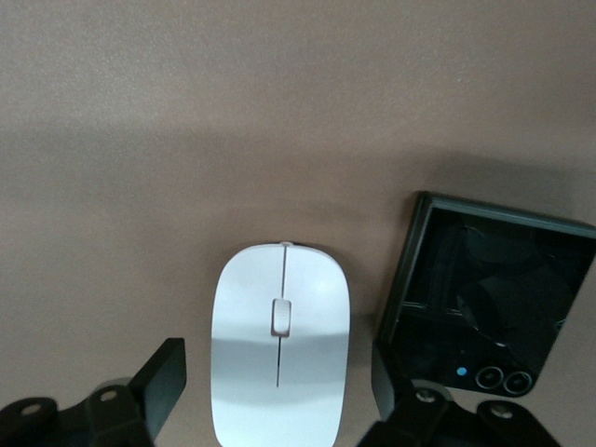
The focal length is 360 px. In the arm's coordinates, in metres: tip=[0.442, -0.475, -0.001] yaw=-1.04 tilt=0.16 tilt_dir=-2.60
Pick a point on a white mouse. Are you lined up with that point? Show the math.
White mouse: at (280, 330)
Where the gripper would land: (278, 364)
Gap right in the picture ≈ 0.003 m
Gap up in the picture ≈ 0.026 m
Picture right, in the arm's axes = (cos(yaw), sin(yaw)) = (cos(-1.04), sin(-1.04)) = (0.506, -0.862)
Picture up, in the arm's axes = (-sin(yaw), cos(yaw)) = (0.862, 0.506)
Move = gap right · picture right + gap up · picture up = 0.003 · (0.506, -0.862) + 0.026 · (0.862, 0.506) = (0.024, 0.011) m
New position = tip + move = (0.442, -0.475) + (0.024, 0.011) = (0.466, -0.464) m
Distance to move = √(0.024² + 0.011²) = 0.026 m
Lined up (within 0.02 m)? 0.026 ≥ 0.02, so no
